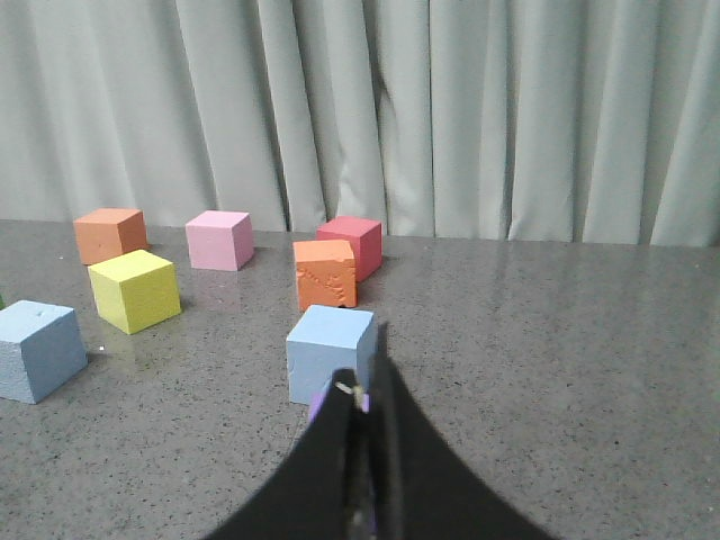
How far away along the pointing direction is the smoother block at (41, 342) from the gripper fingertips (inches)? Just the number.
12.1

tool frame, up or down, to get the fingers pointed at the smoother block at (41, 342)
down

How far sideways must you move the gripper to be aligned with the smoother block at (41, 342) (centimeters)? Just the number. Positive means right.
-26.6

